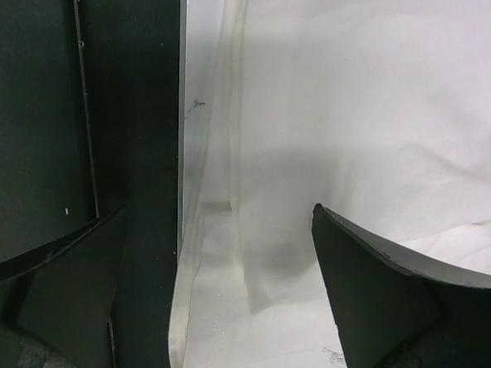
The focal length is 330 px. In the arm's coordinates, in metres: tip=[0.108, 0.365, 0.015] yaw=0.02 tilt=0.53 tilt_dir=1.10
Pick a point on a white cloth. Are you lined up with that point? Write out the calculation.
White cloth: pixel (347, 101)
Going straight down, the gripper lands at: (216, 209)
Offset right in the image: about 0.060 m
Offset up in the image: about 0.048 m
Image right, in the arm's axes = (cos(yaw), sin(yaw)) = (cos(0.02), sin(0.02)) = (1.000, 0.020)
Image up, in the arm's axes = (-sin(yaw), cos(yaw)) = (-0.020, 1.000)
Move = offset right * image right + offset up * image up = 0.060 * (1.000, 0.020) + 0.048 * (-0.020, 1.000) = (0.059, 0.049) m
Goal = tip + move = (0.108, 0.365) + (0.059, 0.049) = (0.167, 0.414) m
Length of the move = sqrt(0.059^2 + 0.049^2) = 0.077 m
Lined up (within 0.02 m)? 0.077 >= 0.02, so no
